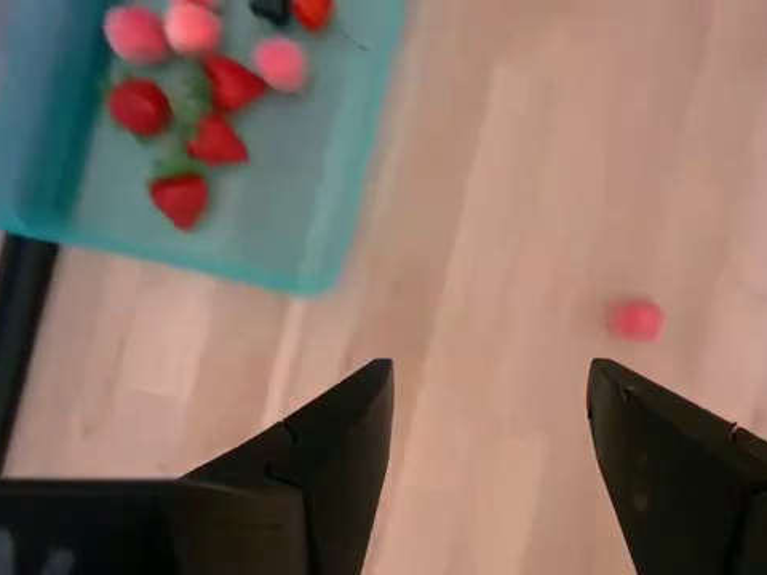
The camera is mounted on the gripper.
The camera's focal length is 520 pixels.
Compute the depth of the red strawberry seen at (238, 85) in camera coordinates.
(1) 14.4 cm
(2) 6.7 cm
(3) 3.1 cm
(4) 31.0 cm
(4)
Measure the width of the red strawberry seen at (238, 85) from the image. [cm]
2.6 cm
